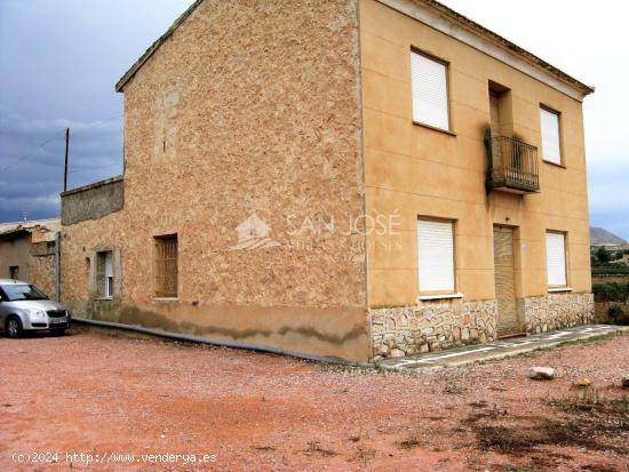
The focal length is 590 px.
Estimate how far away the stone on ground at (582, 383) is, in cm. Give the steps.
Endpoints: (572, 384), (591, 382)
Physical span: about 24.6 cm
Span in pixels = sqrt((591 - 572)^2 + (384 - 382)^2) = 19 px
Distance from the camera = focal length * physical span / span in pixels = 590 * 24.6 / 19 = 763.9 cm
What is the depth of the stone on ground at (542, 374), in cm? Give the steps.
Endpoints: (529, 372), (556, 374)
Physical span: about 37.9 cm
Span in pixels = sqrt((556 - 529)^2 + (374 - 372)^2) = 27 px
Distance from the camera = focal length * physical span / span in pixels = 590 * 37.9 / 27 = 828.2 cm
